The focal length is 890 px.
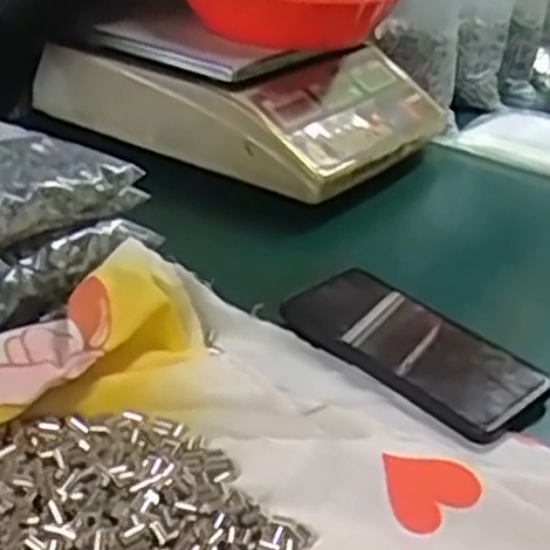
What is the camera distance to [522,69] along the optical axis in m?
1.14

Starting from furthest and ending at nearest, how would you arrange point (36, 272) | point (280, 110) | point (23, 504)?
point (280, 110), point (36, 272), point (23, 504)

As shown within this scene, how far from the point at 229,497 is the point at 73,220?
0.685ft

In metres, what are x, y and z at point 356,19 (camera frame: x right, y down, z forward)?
(0.072, -0.226, 0.788)

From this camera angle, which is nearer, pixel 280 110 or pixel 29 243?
pixel 29 243

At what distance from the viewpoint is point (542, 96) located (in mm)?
1140

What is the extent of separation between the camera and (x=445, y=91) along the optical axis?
38.79 inches

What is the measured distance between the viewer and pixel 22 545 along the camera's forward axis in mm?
364

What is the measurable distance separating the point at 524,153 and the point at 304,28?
0.27 meters

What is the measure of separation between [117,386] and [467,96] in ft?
2.25

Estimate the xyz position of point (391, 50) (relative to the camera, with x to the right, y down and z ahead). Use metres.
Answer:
(0.123, -0.237, 0.943)

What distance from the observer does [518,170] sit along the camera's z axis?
0.90m

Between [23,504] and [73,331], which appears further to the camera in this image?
[73,331]

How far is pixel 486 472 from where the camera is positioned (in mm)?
430

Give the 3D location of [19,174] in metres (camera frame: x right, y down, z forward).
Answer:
(-0.150, -0.058, 0.516)

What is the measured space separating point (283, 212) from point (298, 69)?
0.13m

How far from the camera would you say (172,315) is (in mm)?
521

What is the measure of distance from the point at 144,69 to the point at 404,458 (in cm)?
46.1

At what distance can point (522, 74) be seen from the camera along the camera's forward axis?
1132 mm

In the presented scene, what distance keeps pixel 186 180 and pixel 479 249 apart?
28.0 cm

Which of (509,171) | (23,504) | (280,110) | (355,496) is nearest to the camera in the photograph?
(23,504)

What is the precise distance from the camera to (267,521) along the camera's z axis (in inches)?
16.22

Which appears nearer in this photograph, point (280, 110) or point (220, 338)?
point (220, 338)
